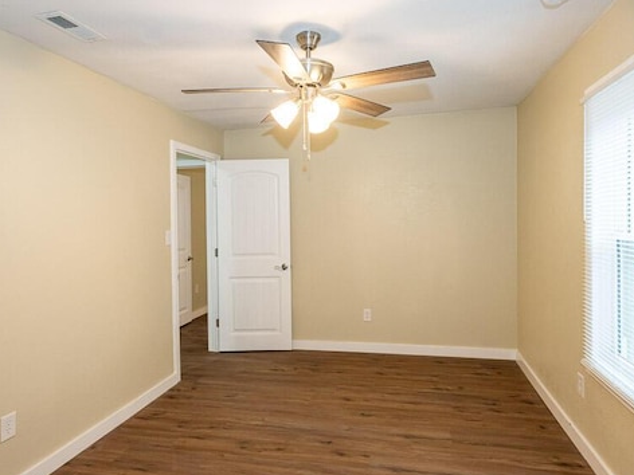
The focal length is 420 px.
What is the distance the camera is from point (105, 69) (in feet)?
9.14

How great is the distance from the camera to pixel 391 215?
4440 millimetres

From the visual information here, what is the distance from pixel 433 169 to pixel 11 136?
11.5 feet

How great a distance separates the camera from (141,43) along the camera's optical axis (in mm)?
2418

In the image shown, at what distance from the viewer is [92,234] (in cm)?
279

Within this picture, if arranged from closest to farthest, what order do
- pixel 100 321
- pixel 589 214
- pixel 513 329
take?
pixel 589 214 < pixel 100 321 < pixel 513 329

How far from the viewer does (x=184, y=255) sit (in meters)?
5.93

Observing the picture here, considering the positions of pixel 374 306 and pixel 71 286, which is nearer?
pixel 71 286

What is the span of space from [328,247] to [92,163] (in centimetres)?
250

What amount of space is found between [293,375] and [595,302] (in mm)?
2530

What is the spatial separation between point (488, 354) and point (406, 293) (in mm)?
1008

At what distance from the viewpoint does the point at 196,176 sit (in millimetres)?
6459

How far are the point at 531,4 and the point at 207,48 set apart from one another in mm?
1742

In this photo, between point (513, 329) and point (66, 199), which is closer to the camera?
point (66, 199)

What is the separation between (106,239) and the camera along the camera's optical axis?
293cm

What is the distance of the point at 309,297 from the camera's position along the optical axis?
4657 millimetres

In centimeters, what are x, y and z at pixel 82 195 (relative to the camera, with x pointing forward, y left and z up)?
(271, 152, 27)

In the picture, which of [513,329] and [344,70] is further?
[513,329]

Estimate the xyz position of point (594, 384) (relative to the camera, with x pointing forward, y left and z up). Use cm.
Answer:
(236, -153, -82)

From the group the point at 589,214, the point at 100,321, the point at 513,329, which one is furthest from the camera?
the point at 513,329

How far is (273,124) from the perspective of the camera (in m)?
4.45

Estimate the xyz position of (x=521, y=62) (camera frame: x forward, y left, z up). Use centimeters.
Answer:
(287, -137, 117)

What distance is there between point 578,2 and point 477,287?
277 centimetres
